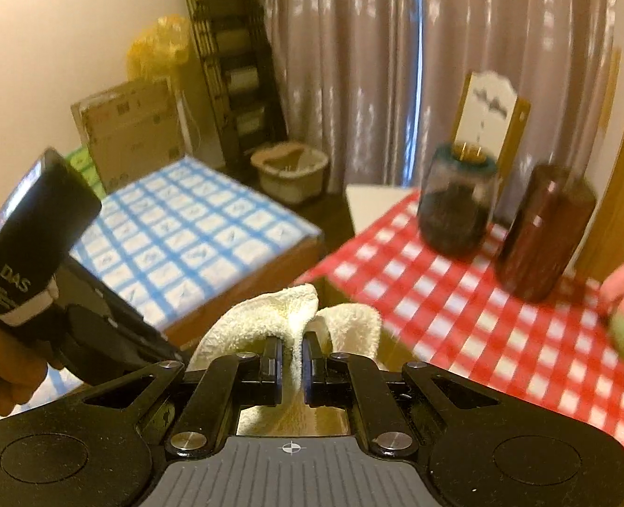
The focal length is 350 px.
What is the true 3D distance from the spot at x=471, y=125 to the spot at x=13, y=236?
roughly 1253 mm
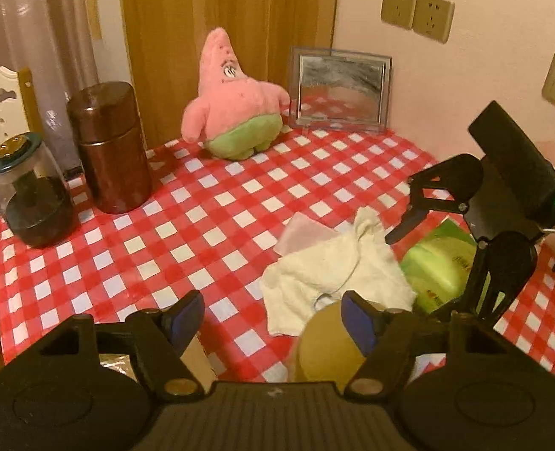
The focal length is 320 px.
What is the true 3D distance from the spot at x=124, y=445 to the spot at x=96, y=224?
roughly 495 mm
